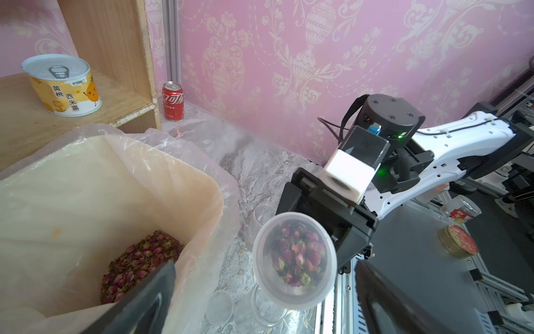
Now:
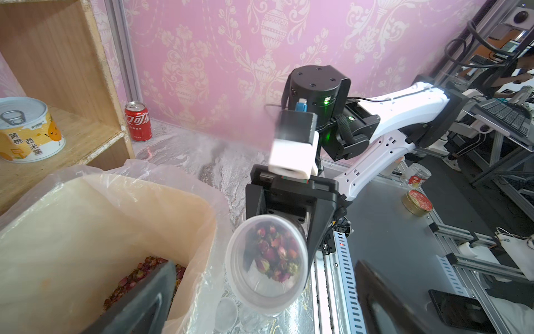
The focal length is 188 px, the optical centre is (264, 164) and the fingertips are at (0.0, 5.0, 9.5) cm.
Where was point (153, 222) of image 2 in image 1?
[163, 195]
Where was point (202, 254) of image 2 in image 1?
[201, 237]
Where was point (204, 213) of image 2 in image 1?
[212, 196]
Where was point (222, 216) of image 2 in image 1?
[230, 203]
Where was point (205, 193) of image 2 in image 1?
[218, 176]
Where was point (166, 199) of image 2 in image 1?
[178, 173]
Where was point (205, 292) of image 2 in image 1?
[196, 279]
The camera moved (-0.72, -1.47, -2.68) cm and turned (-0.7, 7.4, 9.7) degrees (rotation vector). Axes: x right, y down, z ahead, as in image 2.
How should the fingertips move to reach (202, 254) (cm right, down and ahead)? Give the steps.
Same point in image 1: (201, 237)
Lens distortion: small
Without the rotation = (201, 237) rotated by (0.7, -7.4, -9.7) degrees = (187, 250)
Parallax in x = 187 − 202 = -15 px
Pixels from centre = 187 − 264 = -77 px
Depth = (focal length × move right − pixels from centre × move ahead) / parallax = (188 × (-0.72) − (-77) × (-2.68)) / (-15) = (-135.36 − 206.36) / (-15) = -341.72 / (-15) = 22.8 cm
Right of the camera ≈ -7.6 cm
Down from the camera ≈ 10.2 cm
Offset = (right, down, depth) − fingertips = (-7.6, 10.2, 22.8) − (0.0, 5.0, 9.5) = (-7.6, 5.2, 13.3) cm
Between the fingers? no
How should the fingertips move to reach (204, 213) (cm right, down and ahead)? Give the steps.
Same point in image 1: (212, 196)
Lens distortion: small
Without the rotation = (212, 196) rotated by (0.7, -7.4, -9.7) degrees = (191, 206)
Parallax in x = 191 − 204 = -13 px
Pixels from centre = 191 − 264 = -73 px
Depth = (focal length × move right − pixels from centre × move ahead) / parallax = (188 × (-0.72) − (-73) × (-2.68)) / (-13) = (-135.36 − 195.64) / (-13) = -331 / (-13) = 25.5 cm
Right of the camera ≈ -8.2 cm
Down from the camera ≈ 6.3 cm
Offset = (right, down, depth) − fingertips = (-8.2, 6.3, 25.5) − (0.0, 5.0, 9.5) = (-8.2, 1.3, 16.0) cm
Between the fingers? no
